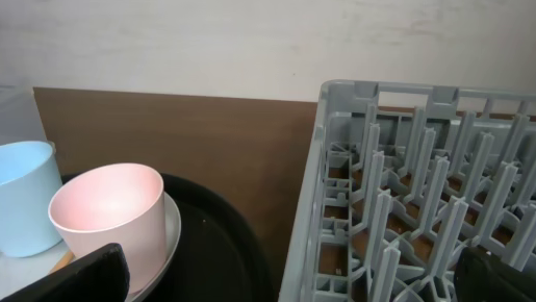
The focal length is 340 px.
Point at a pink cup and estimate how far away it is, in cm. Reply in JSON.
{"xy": [107, 205], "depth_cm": 27.5}
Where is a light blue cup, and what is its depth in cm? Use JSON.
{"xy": [1, 185], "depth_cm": 25.0}
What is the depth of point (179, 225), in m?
0.305
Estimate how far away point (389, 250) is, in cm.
19.7
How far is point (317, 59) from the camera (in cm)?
58.5
